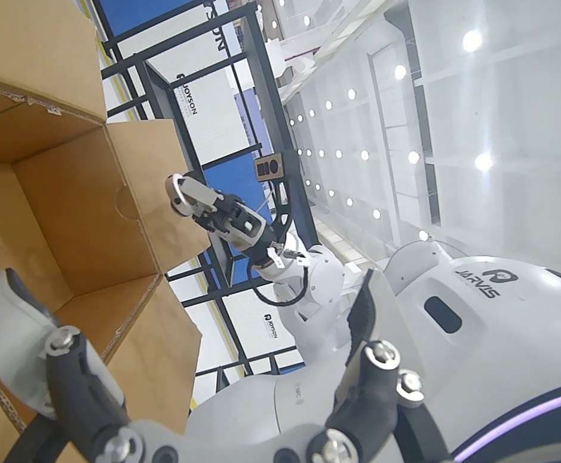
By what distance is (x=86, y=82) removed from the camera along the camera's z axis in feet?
1.011

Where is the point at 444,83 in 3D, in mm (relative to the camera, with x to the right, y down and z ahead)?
(2527, -2286, 5017)

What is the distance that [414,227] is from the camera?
613.3 centimetres

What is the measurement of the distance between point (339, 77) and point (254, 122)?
4.168 meters

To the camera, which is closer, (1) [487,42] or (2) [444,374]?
(2) [444,374]

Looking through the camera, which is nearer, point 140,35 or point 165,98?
point 165,98

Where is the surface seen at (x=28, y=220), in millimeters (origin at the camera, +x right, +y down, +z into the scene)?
(-356, -19, 347)

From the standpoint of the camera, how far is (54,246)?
375mm

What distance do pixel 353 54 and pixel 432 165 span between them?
2.580 metres

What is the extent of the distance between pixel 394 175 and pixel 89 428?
667.3cm

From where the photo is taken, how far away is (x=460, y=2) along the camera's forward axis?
452.5 cm

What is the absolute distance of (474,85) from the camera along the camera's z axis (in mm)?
4764

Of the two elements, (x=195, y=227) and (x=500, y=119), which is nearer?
(x=195, y=227)

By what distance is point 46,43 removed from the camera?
238 millimetres

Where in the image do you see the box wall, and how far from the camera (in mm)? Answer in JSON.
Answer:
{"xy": [58, 208], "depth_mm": 365}

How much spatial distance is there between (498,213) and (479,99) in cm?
174.5

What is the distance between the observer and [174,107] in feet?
3.665

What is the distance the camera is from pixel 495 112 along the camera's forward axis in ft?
15.462
